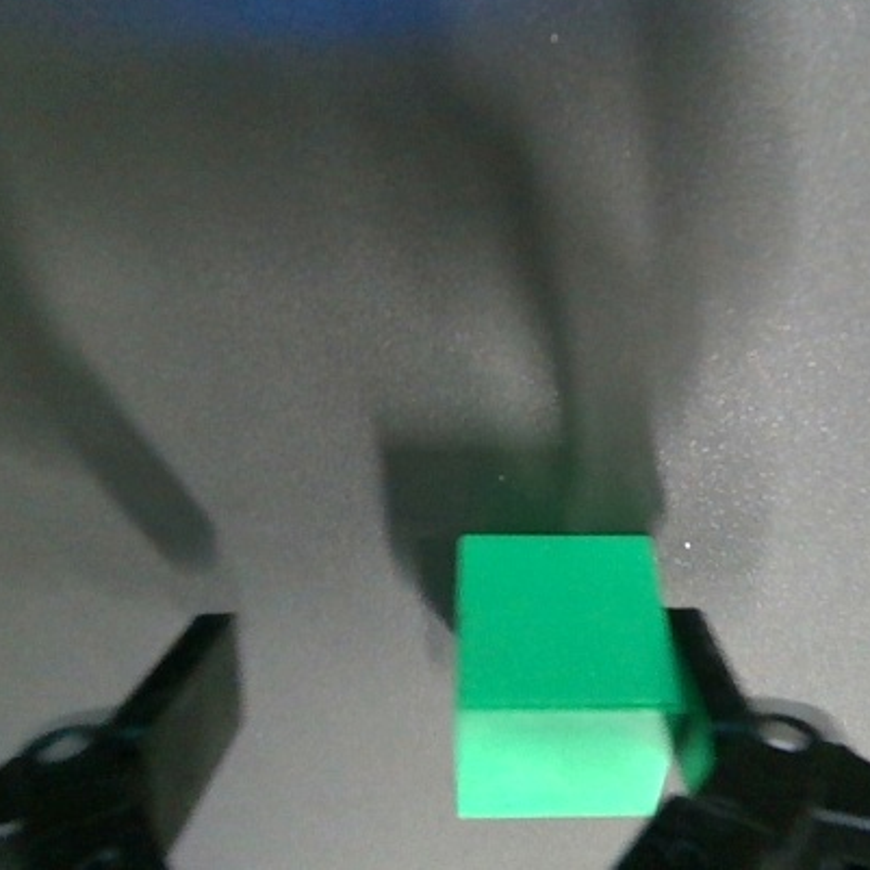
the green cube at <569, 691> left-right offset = 20 millimetres right
